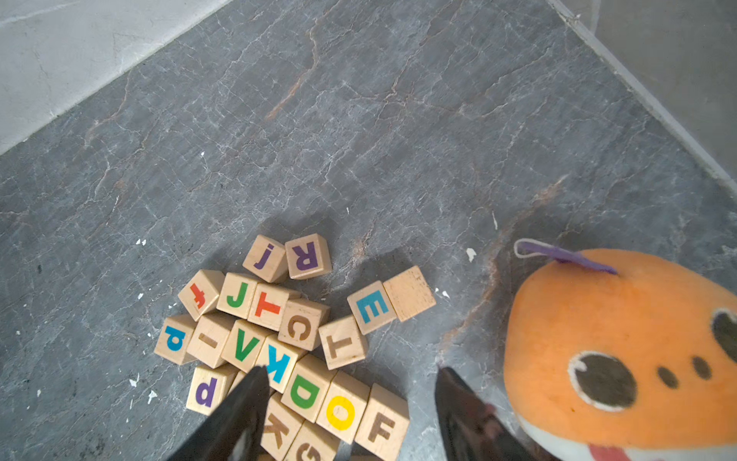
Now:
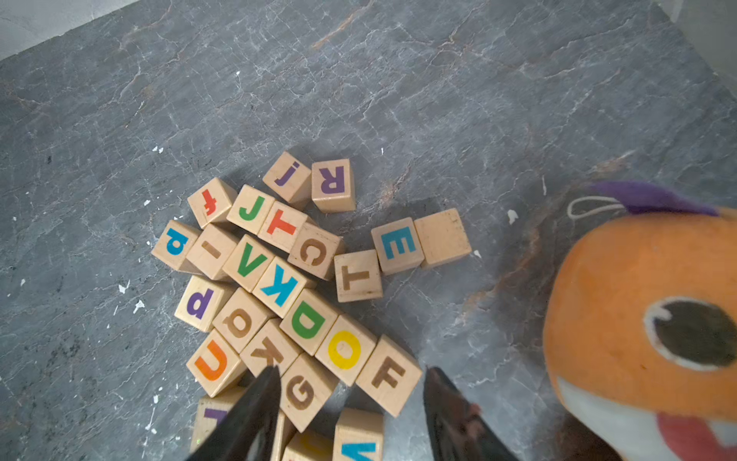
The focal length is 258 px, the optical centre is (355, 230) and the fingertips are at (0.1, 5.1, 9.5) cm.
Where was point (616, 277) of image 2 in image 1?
[546, 332]
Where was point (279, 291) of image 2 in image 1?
[275, 369]
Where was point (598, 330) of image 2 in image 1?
[538, 379]
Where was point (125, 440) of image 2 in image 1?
out of view
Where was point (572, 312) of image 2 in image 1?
[519, 360]
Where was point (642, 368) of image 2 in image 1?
[572, 410]
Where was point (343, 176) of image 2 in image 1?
[315, 251]
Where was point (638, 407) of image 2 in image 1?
[575, 440]
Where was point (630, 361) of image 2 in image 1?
[563, 405]
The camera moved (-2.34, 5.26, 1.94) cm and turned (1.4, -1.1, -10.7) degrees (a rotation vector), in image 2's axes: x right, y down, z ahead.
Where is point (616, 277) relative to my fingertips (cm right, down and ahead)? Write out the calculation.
In image 1: (546, 332)
Lens distortion: small
Without the rotation = (546, 332) rotated by (-1.4, 1.1, 10.7) degrees = (532, 376)
Parallax in y = 376 − 277 = 99 px
Pixels from centre = 376 − 230 = 146 px
Depth = (focal length × move down − pixels from centre × move ahead) / parallax = (258 × 5.26 − 146 × 1.94) / 99 = (1357.08 − 283.24) / 99 = 1073.84 / 99 = 10.8 cm
Right of the camera ≈ 11.0 cm
Down from the camera ≈ 1.8 cm
Offset = (right, down, depth) − fingertips = (11.0, 1.8, 10.8) − (0.1, 5.1, 9.5) = (10.9, -3.3, 1.3) cm
Would the fingertips close on that exact spot? no
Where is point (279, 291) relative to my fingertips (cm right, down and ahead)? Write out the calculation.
In image 1: (275, 369)
Lens distortion: small, but non-square pixels can throw off triangulation
Depth by eye ≈ 17.9 cm
Right of the camera ≈ -5.2 cm
Down from the camera ≈ 3.9 cm
Offset = (right, down, depth) − fingertips = (-5.2, 3.9, 17.9) − (0.1, 5.1, 9.5) = (-5.3, -1.2, 8.4) cm
Would the fingertips close on that exact spot? no
